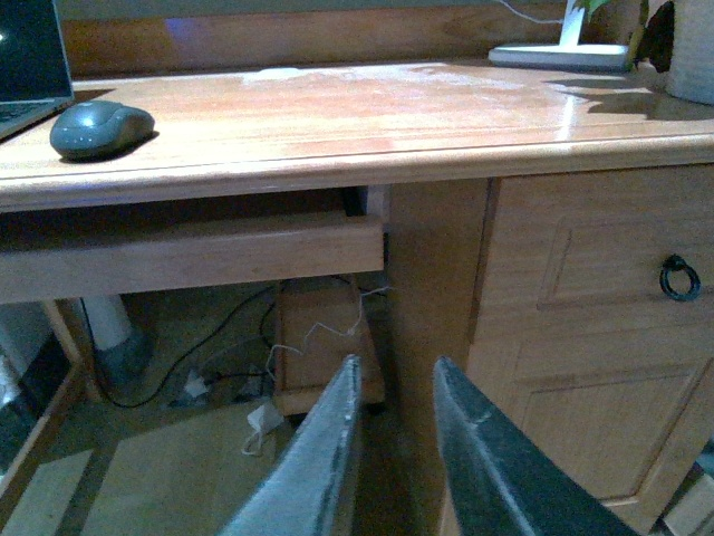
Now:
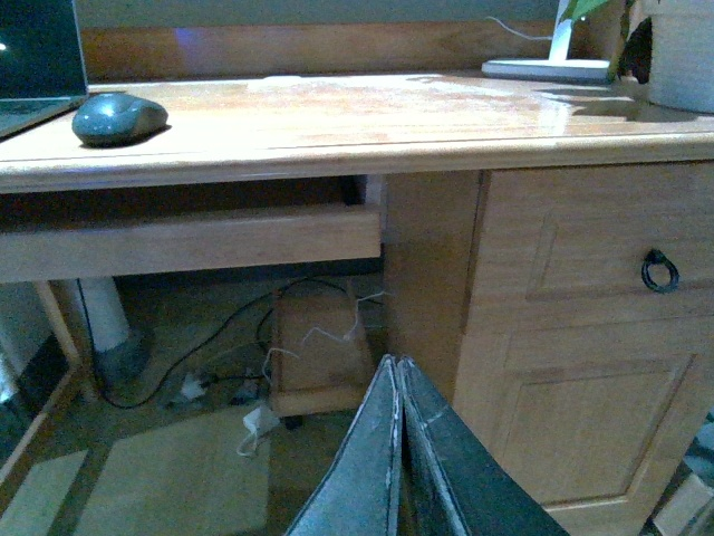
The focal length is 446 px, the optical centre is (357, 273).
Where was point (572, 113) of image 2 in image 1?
[587, 110]
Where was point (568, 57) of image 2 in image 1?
[580, 41]
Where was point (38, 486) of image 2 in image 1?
[44, 487]
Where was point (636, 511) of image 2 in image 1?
[647, 511]
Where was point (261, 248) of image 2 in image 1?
[257, 265]
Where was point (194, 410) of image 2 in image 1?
[198, 408]
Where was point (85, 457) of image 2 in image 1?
[89, 458]
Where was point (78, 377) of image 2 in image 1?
[80, 377]
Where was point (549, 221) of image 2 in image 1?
[562, 229]
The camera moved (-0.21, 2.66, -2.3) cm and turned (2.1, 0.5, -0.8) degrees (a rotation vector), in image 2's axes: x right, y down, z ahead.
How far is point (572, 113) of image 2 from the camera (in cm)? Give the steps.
In image 1: (587, 110)
Lens distortion: small
Corrected for the turn = (587, 110) rotated by (-2.1, -0.5, 0.8) degrees = (581, 132)
Shift in y = 132 − 113 = 19 px
Pixels from centre = 132 − 273 = -141 px
Depth = (focal length × move down − pixels from centre × move ahead) ÷ shift = (446 × 2.66 − (-141) × (-2.3)) ÷ 19 = (1186.36 − 324.3) ÷ 19 = 862.06 ÷ 19 = 45.4 cm
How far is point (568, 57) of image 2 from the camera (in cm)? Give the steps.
In image 1: (580, 41)
Lens distortion: small
Corrected for the turn = (580, 41) rotated by (-2.1, -0.5, 0.8) degrees = (574, 65)
Shift in y = 65 − 57 = 8 px, too small to triangulate
Depth by eye ≈ 77.4 cm
